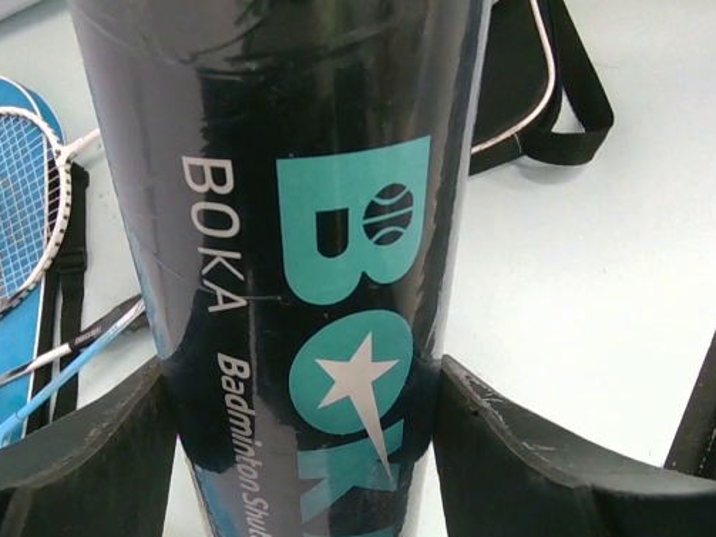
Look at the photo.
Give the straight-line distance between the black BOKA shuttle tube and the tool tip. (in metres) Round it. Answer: Approximately 0.09 m.
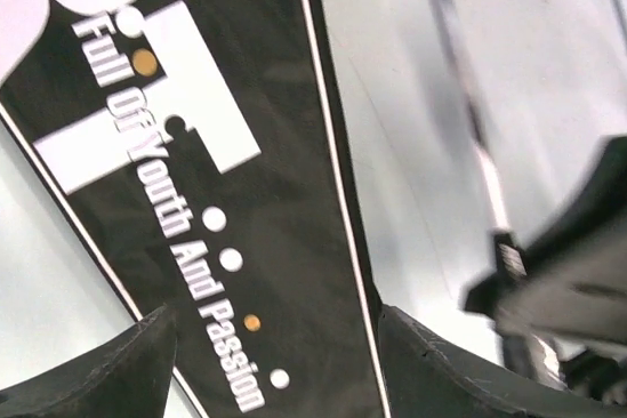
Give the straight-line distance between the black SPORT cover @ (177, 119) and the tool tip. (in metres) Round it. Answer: Approximately 0.14 m.
